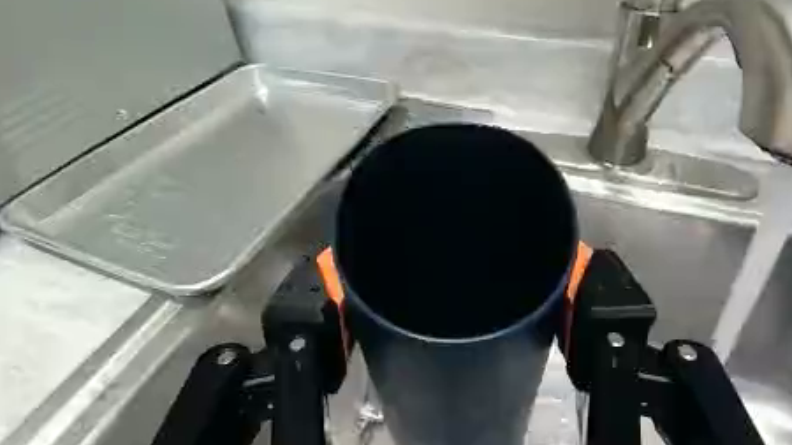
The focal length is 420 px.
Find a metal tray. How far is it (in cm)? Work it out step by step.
Location: (164, 208)
Edges: (78, 263), (389, 84)
Apparent size = √((389 - 78)² + (263 - 84)²) = 359 px
Real size ≈ 33.7 cm
Distance = focal length × real size / apparent size = 420 × 33.7 / 359 = 39.4 cm
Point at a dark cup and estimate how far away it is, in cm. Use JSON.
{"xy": [458, 220], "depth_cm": 18.2}
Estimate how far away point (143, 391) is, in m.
0.259
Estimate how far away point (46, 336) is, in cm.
27.9
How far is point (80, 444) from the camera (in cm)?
23.0
